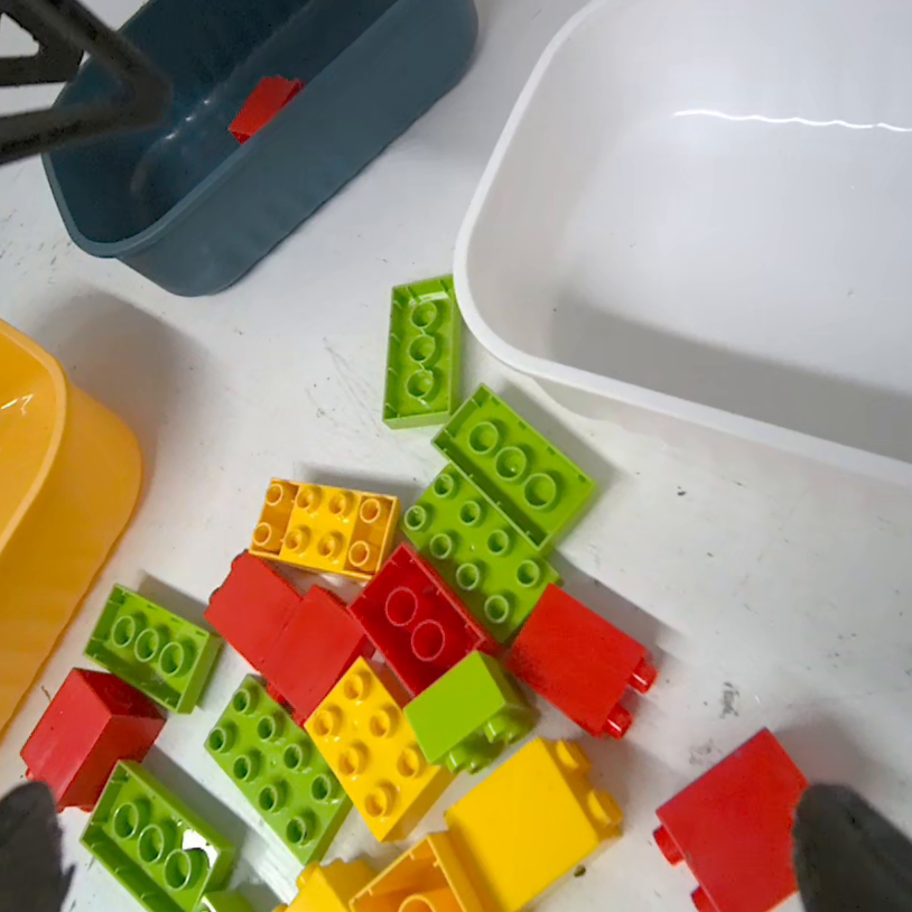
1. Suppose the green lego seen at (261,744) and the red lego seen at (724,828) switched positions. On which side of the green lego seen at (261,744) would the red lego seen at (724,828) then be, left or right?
Left.
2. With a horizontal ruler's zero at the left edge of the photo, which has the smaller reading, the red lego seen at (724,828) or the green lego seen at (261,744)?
The green lego.
